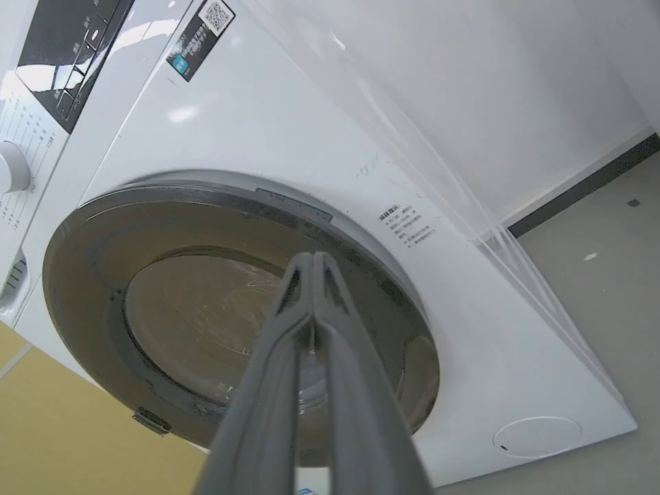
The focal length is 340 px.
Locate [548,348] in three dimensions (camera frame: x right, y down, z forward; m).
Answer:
(0.247, 0.114, 0.395)

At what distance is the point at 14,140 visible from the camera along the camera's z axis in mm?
351

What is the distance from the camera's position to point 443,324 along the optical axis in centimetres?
38.6

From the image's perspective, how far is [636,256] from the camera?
2.084 feet

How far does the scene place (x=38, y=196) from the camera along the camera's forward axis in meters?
0.385

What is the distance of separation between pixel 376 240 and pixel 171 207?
0.195m

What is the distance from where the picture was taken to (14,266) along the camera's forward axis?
1.551 ft

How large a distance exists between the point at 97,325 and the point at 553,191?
955 millimetres

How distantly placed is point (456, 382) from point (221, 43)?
45.2 centimetres

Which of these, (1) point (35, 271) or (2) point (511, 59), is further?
(2) point (511, 59)

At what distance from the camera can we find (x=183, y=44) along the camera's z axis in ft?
0.871

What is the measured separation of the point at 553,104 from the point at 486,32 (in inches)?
8.23

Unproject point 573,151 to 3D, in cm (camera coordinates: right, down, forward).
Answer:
(53.9, -21.3, 77.1)

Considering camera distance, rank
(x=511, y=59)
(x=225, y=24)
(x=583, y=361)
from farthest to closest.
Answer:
(x=511, y=59), (x=583, y=361), (x=225, y=24)

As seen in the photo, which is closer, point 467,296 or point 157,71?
point 157,71

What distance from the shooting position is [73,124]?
1.060 feet

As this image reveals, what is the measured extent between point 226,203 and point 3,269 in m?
0.468

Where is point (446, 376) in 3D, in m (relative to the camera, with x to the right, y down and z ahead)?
(0.146, 0.162, 0.435)

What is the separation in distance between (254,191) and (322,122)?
85mm

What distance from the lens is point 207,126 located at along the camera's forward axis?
298 mm

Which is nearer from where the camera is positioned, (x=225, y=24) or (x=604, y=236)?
(x=225, y=24)

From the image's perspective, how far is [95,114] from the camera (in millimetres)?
312

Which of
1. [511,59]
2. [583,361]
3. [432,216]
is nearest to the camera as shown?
[432,216]
